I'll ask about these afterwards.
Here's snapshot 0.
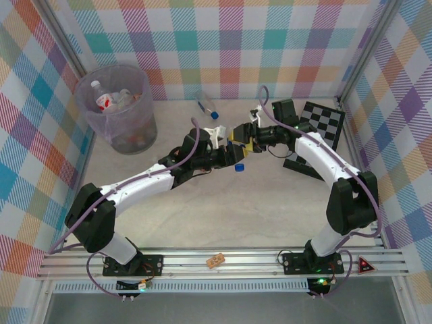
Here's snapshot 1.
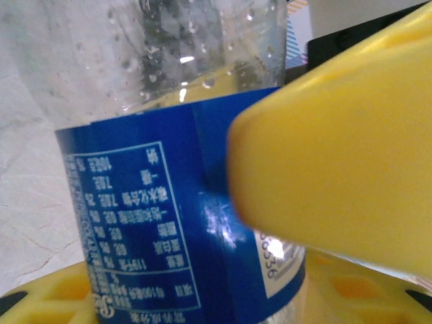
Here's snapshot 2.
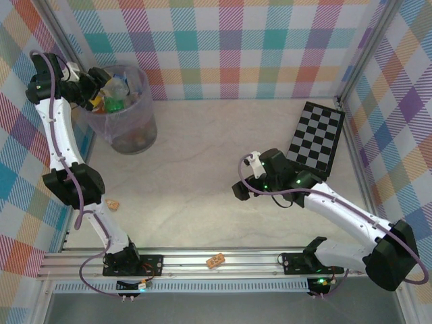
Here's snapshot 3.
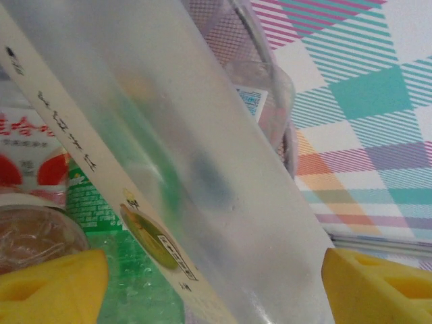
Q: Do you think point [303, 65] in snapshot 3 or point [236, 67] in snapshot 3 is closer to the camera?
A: point [236, 67] in snapshot 3
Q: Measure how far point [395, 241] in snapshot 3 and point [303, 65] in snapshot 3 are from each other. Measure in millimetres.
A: 808
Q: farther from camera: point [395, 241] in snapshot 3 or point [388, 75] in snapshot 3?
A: point [395, 241] in snapshot 3
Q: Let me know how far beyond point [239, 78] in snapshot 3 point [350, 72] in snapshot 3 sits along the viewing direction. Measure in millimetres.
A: 115
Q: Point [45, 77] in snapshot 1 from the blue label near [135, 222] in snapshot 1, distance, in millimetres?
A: 283
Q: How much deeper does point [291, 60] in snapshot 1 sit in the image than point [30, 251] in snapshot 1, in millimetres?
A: 361
